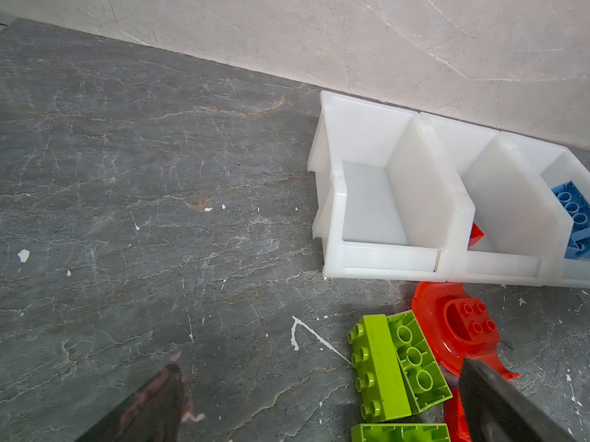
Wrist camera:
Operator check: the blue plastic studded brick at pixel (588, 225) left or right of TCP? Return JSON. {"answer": "right"}
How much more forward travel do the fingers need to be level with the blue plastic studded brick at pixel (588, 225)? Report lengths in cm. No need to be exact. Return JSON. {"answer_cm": 23}
